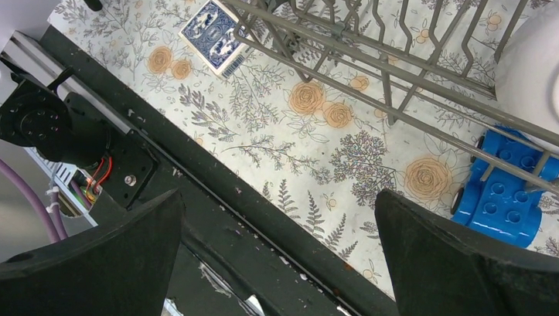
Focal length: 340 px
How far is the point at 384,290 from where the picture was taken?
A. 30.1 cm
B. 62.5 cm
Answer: A
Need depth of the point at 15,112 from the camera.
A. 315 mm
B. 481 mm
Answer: A
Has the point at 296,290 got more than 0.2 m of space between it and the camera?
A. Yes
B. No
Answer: A
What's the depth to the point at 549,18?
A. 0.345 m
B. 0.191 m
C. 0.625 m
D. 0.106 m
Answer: B
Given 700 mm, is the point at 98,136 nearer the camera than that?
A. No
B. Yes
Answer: B
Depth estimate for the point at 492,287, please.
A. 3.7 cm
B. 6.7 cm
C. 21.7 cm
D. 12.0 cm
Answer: B
